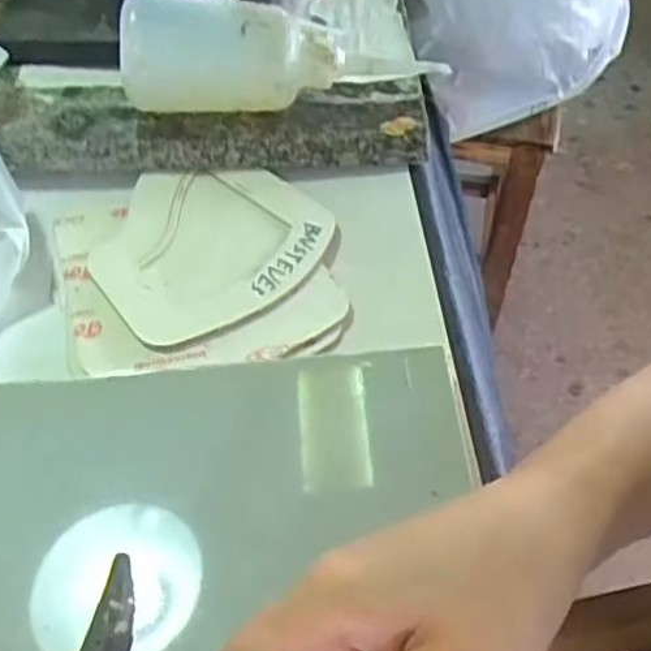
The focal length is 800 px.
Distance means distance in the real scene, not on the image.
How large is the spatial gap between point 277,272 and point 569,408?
0.936 metres

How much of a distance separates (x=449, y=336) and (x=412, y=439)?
78 millimetres

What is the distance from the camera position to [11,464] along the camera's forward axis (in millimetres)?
334

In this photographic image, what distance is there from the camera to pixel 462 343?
0.391 metres

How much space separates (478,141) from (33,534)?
712 mm

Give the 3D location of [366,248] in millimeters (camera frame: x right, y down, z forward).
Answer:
(23, -43, 439)

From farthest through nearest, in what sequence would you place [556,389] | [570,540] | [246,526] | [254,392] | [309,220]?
[556,389] > [309,220] > [254,392] > [246,526] > [570,540]

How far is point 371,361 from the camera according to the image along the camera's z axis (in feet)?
1.189

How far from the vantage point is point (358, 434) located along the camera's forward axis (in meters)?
0.327

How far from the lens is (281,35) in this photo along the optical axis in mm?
445

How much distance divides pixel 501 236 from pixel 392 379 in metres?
0.713

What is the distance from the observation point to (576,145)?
5.740ft

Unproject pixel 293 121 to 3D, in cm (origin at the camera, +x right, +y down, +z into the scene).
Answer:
(-1.9, -12.1, 47.4)

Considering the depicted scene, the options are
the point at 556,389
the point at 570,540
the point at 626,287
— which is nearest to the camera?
the point at 570,540

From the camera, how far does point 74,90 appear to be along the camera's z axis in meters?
0.493

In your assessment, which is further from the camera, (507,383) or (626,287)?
(626,287)

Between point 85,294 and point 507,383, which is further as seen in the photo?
point 507,383

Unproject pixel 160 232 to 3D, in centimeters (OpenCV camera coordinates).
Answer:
(-9.1, -5.1, 44.1)

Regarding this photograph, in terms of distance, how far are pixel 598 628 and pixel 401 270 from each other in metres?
0.219

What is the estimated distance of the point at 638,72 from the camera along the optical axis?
2.017m

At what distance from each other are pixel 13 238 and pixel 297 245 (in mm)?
144

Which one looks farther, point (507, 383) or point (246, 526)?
point (507, 383)

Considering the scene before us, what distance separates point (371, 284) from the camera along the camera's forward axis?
0.420 m
